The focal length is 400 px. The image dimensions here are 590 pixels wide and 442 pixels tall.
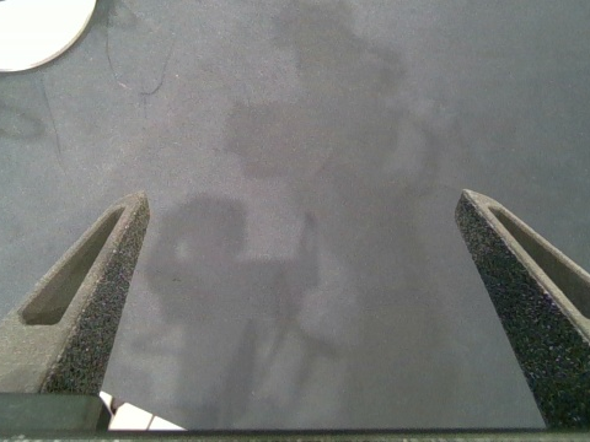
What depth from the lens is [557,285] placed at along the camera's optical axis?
0.10 meters

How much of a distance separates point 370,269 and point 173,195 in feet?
0.55

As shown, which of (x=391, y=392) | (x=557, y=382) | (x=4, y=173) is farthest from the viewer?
(x=391, y=392)

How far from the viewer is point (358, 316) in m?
0.33

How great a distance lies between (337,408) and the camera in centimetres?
33.3

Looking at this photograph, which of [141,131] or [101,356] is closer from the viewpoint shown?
[101,356]

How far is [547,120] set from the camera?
350 millimetres

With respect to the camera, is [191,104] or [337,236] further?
[337,236]

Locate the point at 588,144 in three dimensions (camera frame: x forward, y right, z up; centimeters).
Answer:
(35.9, 25.0, 6.6)

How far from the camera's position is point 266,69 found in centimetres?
30.3

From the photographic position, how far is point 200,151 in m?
0.30

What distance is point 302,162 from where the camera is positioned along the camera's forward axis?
0.31 metres

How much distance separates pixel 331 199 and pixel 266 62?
0.384 ft

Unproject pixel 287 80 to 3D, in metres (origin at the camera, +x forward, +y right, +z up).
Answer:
(0.307, -0.007, 0.108)

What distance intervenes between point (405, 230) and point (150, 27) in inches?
9.87

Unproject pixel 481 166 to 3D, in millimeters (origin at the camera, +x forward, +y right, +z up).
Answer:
(342, 153, 45)

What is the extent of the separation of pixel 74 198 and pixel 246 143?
5.28 inches

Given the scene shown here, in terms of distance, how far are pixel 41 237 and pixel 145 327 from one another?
0.334 ft

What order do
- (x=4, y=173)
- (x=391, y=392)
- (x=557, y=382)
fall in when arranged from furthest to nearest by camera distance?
(x=391, y=392) → (x=4, y=173) → (x=557, y=382)

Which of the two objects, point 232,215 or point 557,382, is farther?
point 232,215

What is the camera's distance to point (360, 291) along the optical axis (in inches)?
12.98

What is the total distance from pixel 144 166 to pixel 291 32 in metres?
0.15

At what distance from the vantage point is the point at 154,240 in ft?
0.97
